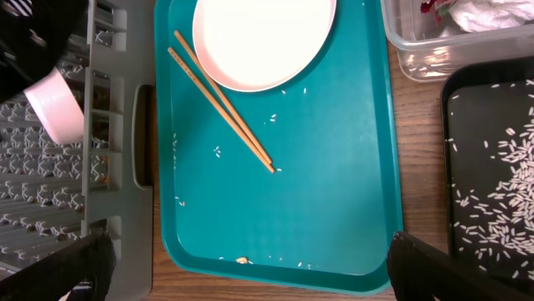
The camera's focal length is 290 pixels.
[INFO] gripper approach distance the chopstick seen at (211, 99) (centimetres): 29.8
[INFO] gripper tip distance to the black tray seen at (490, 108) (centimetres): 27.1
[INFO] the chopstick seen at (211, 99) sideways distance from gripper (centimetres; use signs: + is right): -5.2
